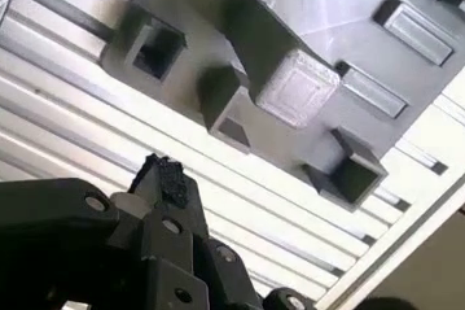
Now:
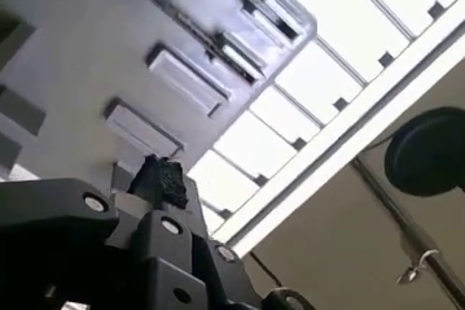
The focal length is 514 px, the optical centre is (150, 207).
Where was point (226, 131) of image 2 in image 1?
[451, 81]
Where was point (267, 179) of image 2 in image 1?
out of view
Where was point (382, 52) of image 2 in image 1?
out of view
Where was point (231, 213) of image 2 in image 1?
[445, 167]
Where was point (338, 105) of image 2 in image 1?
out of view
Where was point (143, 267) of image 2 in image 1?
on the gripper
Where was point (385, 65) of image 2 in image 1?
out of view
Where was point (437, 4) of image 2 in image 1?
out of view
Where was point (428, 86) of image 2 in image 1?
out of view
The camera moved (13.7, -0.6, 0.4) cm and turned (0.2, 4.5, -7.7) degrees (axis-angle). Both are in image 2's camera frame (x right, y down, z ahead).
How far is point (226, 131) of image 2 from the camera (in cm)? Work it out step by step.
Match in image 1: (451, 81)
Lens distortion: small
Corrected for the turn = (451, 81) rotated by (-0.2, -4.5, 7.7) degrees = (412, 125)
Parallax in x = 412 - 226 = 186 px
Pixels from centre = 412 - 150 = 262 px
Depth = (focal length · move right - pixels from centre · move ahead) / parallax = (514 · 13.7 - 262 · 0.4) / 186 = (7041.8 - 104.8) / 186 = 6937 / 186 = 37.3 cm
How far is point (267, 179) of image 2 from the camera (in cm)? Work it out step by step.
Match in image 1: out of view, so can't triangulate
Depth ≈ 39.4 cm
